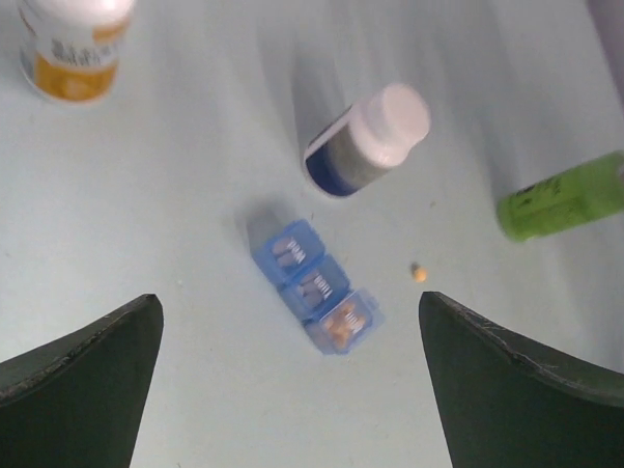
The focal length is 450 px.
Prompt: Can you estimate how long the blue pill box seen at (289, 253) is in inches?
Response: 1.7 inches

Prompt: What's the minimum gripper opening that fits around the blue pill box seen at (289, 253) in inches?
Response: 1.1 inches

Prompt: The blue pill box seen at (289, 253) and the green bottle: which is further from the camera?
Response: the green bottle

